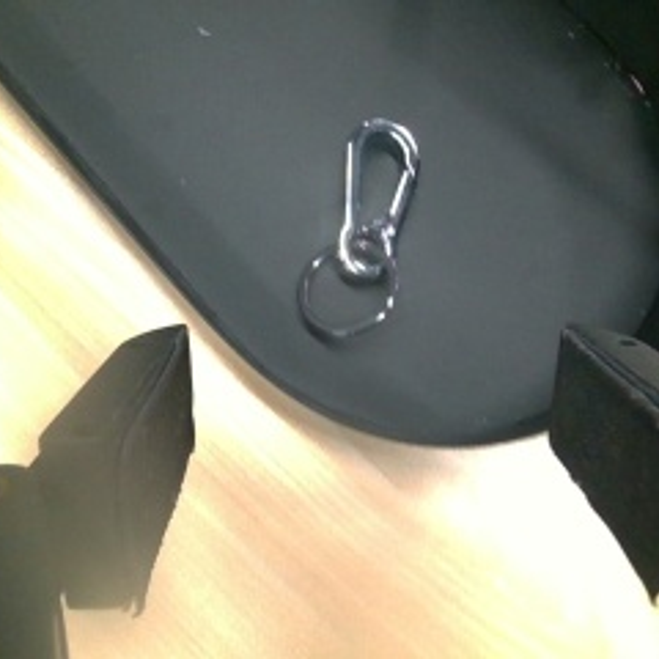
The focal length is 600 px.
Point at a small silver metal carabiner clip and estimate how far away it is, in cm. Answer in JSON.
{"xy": [363, 253], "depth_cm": 18.2}
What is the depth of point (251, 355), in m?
0.176
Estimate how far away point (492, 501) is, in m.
0.173
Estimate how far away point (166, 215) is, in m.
0.185
